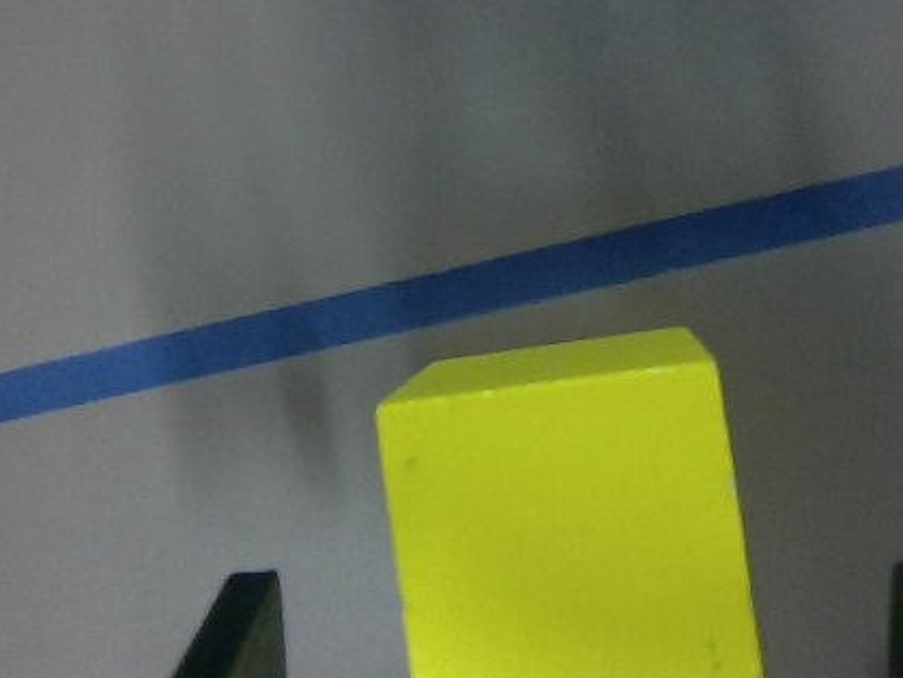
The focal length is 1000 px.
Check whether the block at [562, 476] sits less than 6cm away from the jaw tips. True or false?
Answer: true
